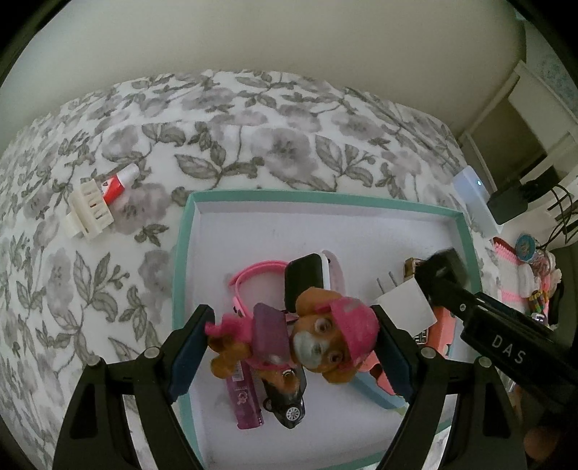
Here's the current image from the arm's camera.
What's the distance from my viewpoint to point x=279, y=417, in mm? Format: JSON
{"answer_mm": 115}
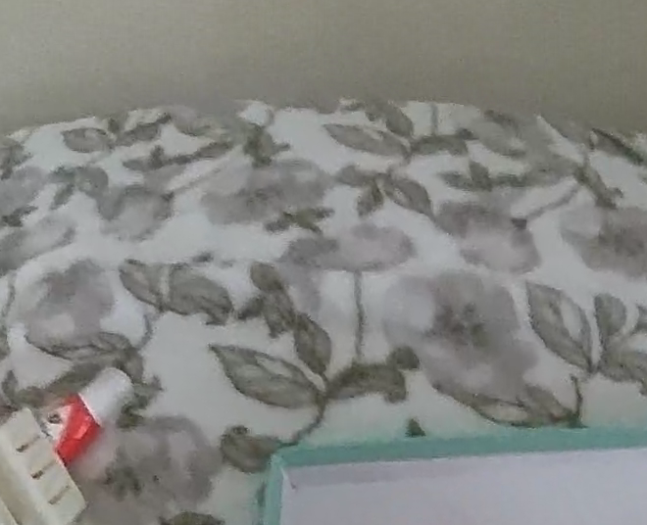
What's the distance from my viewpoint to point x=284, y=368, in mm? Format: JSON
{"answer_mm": 277}
